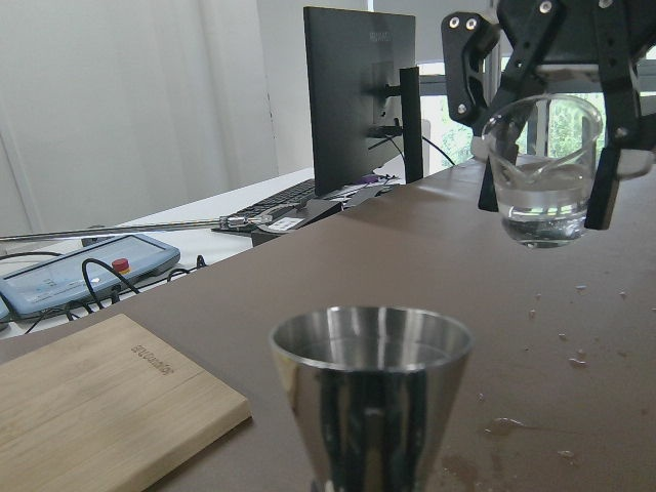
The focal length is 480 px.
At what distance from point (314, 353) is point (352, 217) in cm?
69.8

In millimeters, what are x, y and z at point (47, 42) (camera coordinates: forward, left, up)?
(2159, 1279, 940)

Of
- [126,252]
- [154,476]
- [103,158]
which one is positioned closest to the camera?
[154,476]

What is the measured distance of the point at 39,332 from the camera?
0.542m

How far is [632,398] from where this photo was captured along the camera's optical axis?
0.370 metres

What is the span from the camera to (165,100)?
261.2 cm

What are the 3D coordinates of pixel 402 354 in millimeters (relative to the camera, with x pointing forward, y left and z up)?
(162, -25, -36)

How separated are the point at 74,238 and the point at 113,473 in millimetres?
1005

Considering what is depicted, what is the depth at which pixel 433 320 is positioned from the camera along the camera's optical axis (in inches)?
6.50

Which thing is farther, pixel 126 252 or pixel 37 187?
pixel 37 187

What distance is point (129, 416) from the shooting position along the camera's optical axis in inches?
14.74

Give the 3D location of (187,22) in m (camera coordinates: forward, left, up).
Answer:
(2.324, 0.690, 1.107)

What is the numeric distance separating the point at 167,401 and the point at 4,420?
0.429 ft

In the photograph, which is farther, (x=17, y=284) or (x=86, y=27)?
(x=86, y=27)

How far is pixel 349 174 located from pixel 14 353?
64.0 cm

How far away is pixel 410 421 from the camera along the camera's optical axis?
0.397ft

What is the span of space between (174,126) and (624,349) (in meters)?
2.637

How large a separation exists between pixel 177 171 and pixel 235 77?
69.1 centimetres

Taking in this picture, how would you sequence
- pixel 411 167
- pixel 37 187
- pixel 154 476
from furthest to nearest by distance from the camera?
pixel 37 187
pixel 411 167
pixel 154 476

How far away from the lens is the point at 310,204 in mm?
1066

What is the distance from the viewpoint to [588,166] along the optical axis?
0.668 ft

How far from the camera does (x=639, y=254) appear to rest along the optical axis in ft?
1.988

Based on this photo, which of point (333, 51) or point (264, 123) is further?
point (264, 123)
